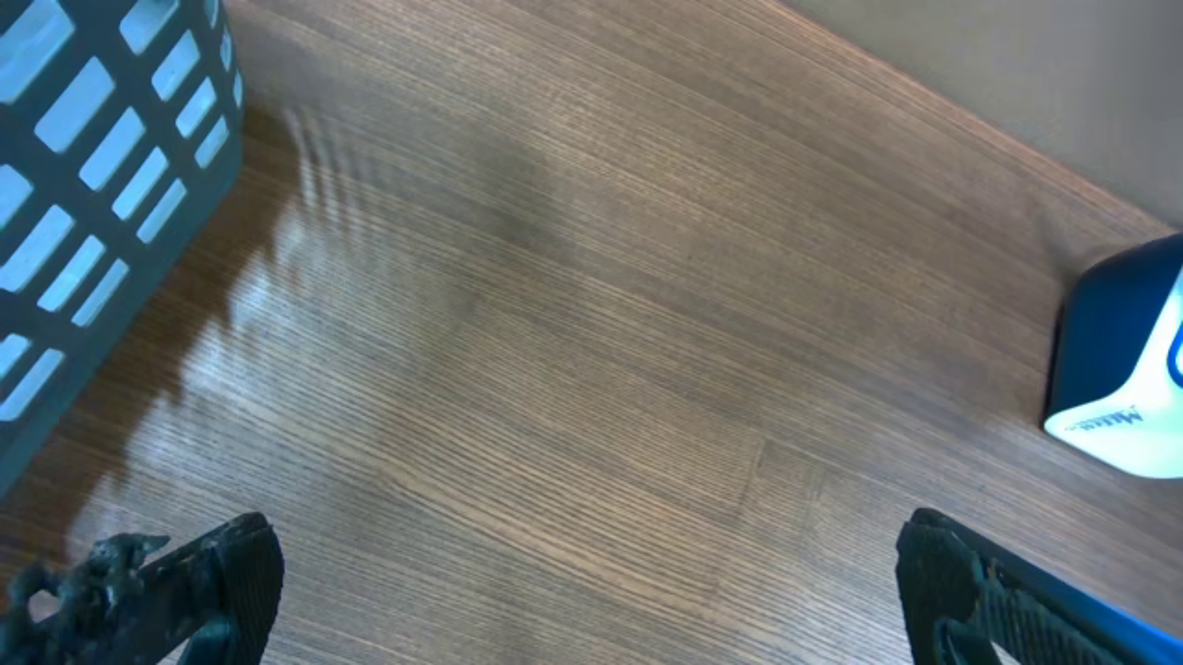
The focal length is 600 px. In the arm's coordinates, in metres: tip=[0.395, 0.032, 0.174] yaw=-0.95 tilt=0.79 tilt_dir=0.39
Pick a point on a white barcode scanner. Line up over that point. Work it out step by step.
White barcode scanner: pixel (1115, 386)
Going straight down, the gripper lands at: (495, 531)
Error right in the image: about 0.313 m
Error up in the image: about 0.072 m
Image right, in the arm's axes = (cos(yaw), sin(yaw)) = (cos(-0.95), sin(-0.95)) = (0.582, -0.813)
Image up, in the arm's axes = (-sin(yaw), cos(yaw)) = (0.813, 0.582)
Move = error right * image right + error up * image up = 0.313 * (0.582, -0.813) + 0.072 * (0.813, 0.582) = (0.241, -0.213) m
New position = tip + move = (0.395, 0.032) + (0.241, -0.213) = (0.636, -0.181) m
Length of the move = sqrt(0.241^2 + (-0.213)^2) = 0.322 m
Lined up before the move (within 0.02 m)? 0.322 >= 0.02, so no
